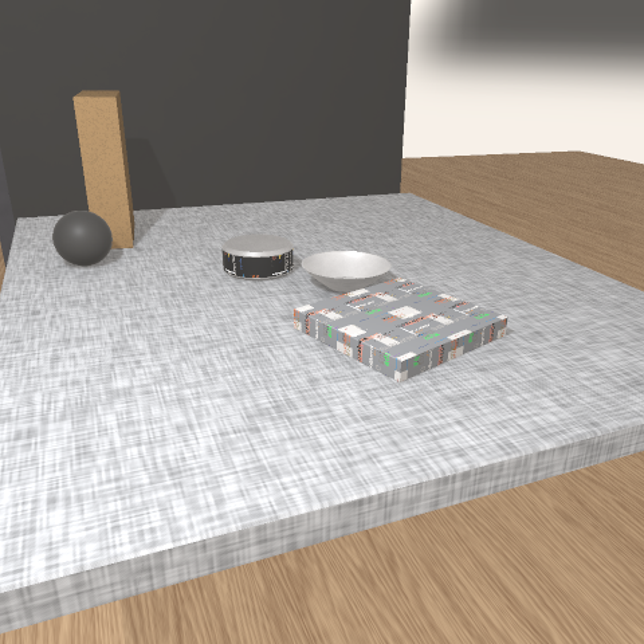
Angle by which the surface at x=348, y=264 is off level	40 deg
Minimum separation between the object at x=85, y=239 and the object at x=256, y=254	13.6 cm
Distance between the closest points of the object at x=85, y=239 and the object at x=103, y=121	2.9 cm
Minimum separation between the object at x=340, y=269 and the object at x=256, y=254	2.4 cm
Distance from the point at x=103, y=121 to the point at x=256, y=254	26.4 cm
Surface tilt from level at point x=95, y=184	90 deg
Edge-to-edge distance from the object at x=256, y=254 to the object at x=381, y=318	12.4 cm
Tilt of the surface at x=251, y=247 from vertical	88 deg
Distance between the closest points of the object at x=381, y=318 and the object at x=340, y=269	1.0 cm
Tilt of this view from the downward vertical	67 deg
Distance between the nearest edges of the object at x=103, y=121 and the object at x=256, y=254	15.3 cm
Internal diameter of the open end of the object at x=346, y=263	9.9 cm
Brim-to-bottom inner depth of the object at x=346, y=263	2.3 cm
